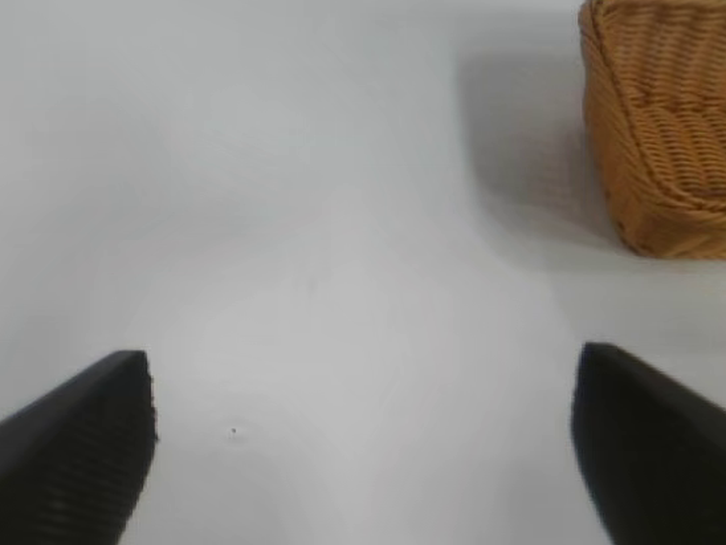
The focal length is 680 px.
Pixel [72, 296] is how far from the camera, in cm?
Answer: 40.8 cm
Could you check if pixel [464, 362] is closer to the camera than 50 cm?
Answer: yes
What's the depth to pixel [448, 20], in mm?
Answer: 567 mm
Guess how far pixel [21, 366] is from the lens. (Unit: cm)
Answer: 38.4 cm
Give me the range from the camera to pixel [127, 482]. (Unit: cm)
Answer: 11.4 cm
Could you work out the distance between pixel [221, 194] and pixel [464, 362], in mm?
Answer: 193 mm
